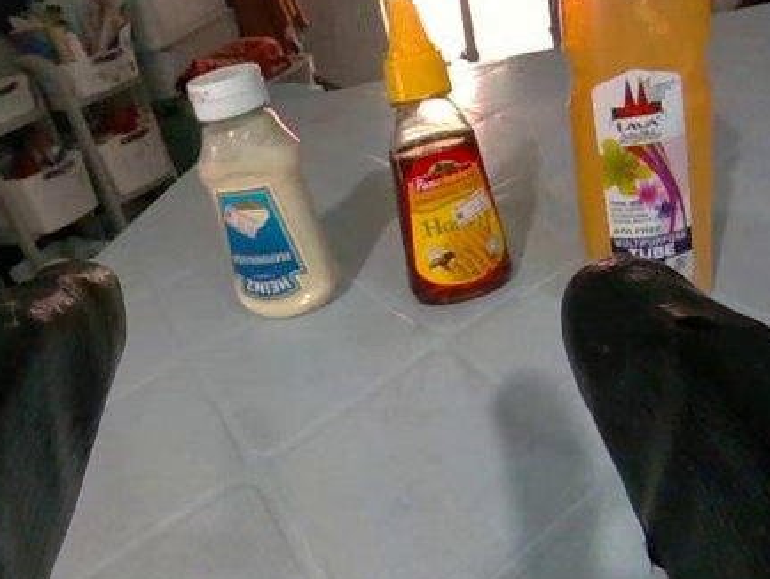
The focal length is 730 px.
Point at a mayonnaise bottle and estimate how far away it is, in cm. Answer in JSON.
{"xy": [251, 153], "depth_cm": 38.7}
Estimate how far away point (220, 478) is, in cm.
31.9
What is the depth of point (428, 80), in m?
0.35
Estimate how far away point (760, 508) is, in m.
0.06
